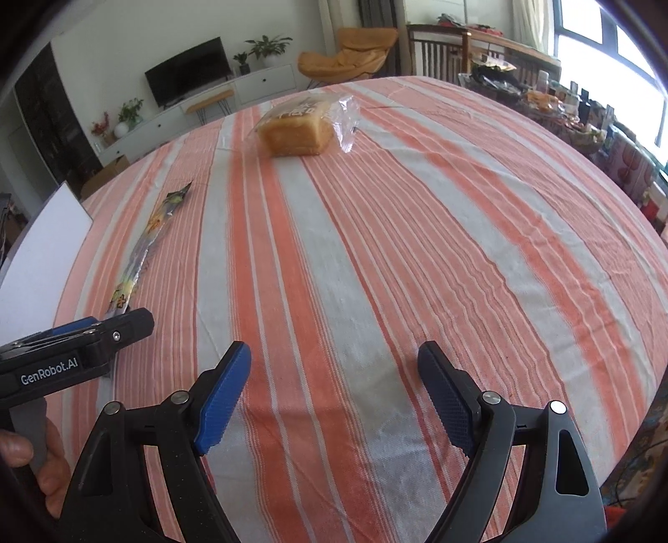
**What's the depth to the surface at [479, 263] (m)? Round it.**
That's 0.14 m.

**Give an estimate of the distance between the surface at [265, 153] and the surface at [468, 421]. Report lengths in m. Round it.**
0.31 m

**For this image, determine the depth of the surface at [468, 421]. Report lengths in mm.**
Roughly 61 mm from the viewpoint.

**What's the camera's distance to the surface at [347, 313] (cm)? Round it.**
I'd say 14 cm.

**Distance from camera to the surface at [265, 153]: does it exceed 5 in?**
yes

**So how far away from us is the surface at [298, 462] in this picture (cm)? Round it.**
I'd estimate 9 cm.

